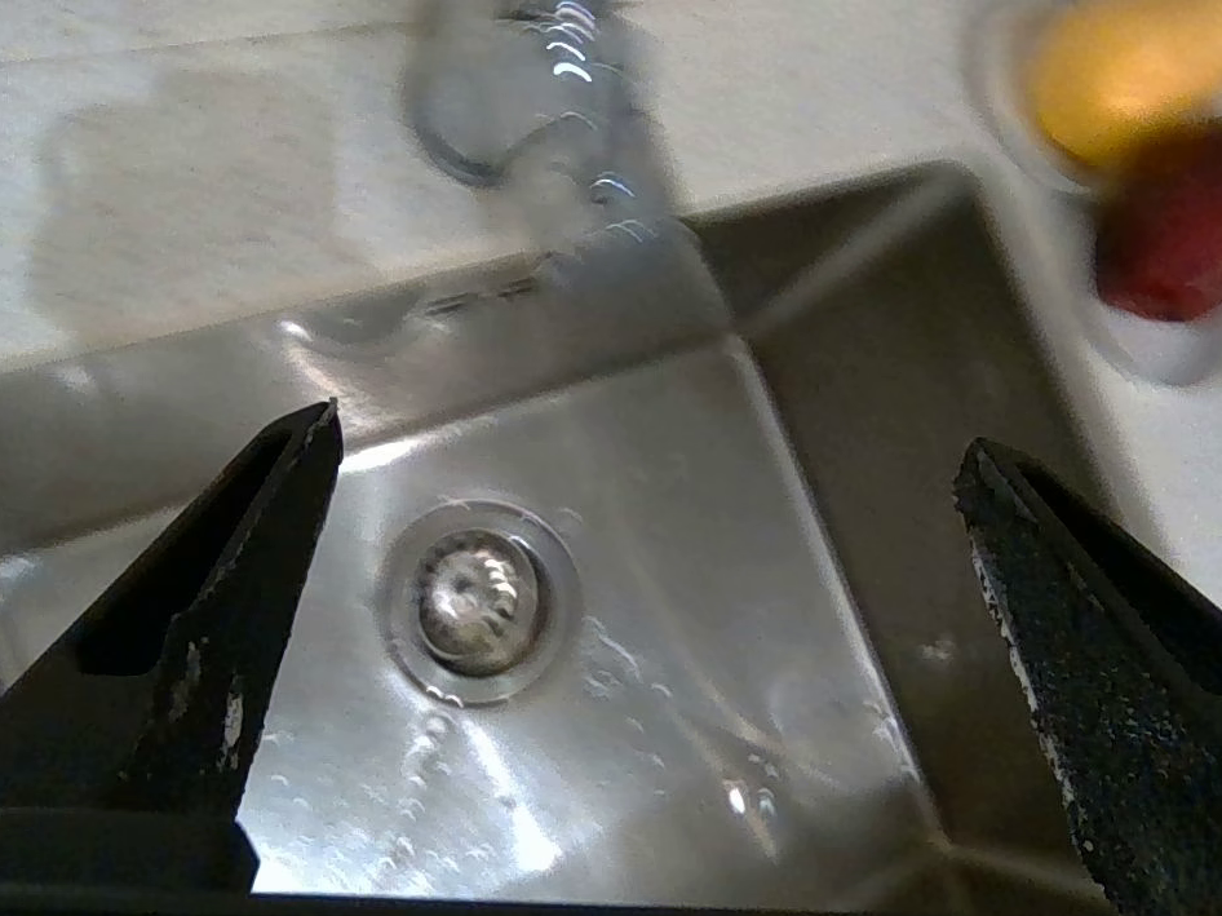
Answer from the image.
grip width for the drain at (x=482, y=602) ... 0.119 m.
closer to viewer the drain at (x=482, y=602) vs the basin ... The drain.
